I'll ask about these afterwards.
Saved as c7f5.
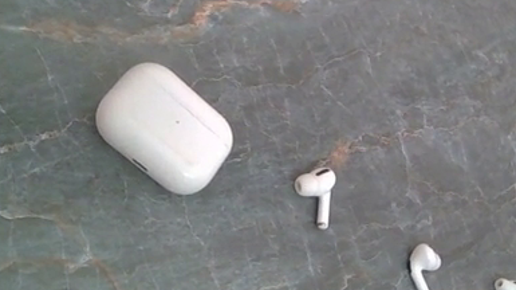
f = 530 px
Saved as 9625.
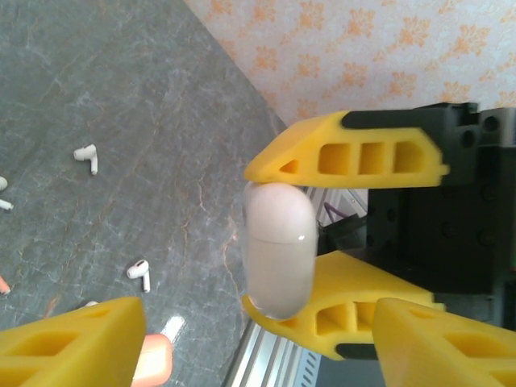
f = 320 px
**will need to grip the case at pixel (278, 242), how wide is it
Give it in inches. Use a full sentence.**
The true width of the case at pixel (278, 242) is 0.9 in.

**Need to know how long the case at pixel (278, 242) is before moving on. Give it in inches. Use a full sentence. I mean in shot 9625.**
From one end to the other, the case at pixel (278, 242) is roughly 1.6 in.

